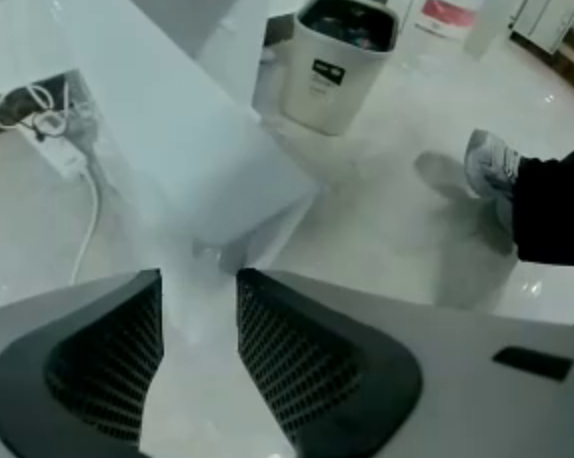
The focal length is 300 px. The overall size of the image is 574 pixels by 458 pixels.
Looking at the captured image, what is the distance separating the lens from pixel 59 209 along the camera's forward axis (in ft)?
1.415

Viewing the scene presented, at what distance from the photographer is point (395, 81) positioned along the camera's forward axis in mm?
830

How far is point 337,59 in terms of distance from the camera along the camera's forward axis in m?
0.489

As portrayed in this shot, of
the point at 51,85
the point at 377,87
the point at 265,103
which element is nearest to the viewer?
the point at 51,85

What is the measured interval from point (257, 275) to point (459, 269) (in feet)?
1.976

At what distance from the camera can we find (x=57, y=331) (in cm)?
6.4

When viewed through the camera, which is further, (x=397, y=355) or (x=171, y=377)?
(x=171, y=377)

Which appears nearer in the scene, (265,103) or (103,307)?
(103,307)

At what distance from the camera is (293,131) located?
2.125 feet

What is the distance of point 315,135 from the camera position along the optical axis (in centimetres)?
65.7

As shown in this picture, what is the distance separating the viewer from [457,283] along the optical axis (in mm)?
593

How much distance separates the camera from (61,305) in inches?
2.94

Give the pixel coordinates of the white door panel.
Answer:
(181, 145)

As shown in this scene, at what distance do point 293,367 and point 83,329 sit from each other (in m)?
0.063

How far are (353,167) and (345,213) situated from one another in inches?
4.49

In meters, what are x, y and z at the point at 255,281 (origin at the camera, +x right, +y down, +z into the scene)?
(-0.011, 0.018, 0.111)

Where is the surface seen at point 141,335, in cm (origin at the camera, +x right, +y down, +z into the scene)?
(-4.7, 4.0, 10.0)

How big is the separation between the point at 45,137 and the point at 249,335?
570mm
